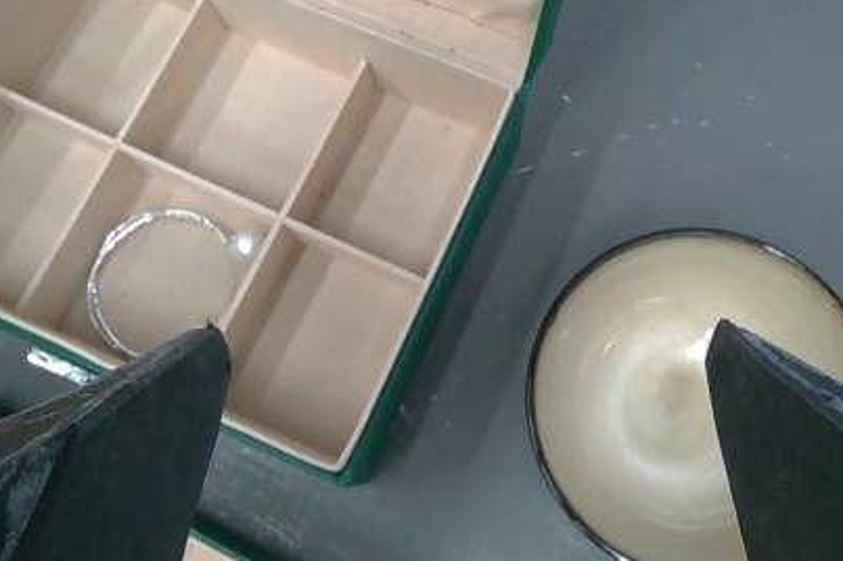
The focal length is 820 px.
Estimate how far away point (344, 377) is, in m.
0.357
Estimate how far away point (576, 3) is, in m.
0.414
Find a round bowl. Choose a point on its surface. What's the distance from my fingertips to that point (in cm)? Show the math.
Where the fingertips would meet: at (466, 348), depth ≈ 14.9 cm
Round bowl: at (624, 440), depth ≈ 34.3 cm
Ahead = object depth - fingertip depth = 34.3 - 14.9 = 19.4 cm
Right of the fingertips ≈ 6.1 cm
Down from the fingertips ≈ 6.5 cm
Total distance = √(ahead² + right² + down²) = √(19.4² + 6.1² + 6.5²) = 21.3 cm
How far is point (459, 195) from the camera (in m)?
0.381
